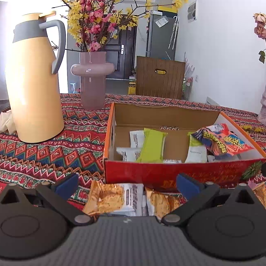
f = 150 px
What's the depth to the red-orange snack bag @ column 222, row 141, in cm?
Approximately 26.9 centimetres.
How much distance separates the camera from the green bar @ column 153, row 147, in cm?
Approximately 27.5 centimetres.
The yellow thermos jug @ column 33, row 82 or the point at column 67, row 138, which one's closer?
The yellow thermos jug @ column 33, row 82.
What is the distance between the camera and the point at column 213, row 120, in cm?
Approximately 42.7 centimetres.
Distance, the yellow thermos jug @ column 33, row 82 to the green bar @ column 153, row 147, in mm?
Approximately 281 millimetres.
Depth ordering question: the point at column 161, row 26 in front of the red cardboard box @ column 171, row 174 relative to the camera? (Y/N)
N.
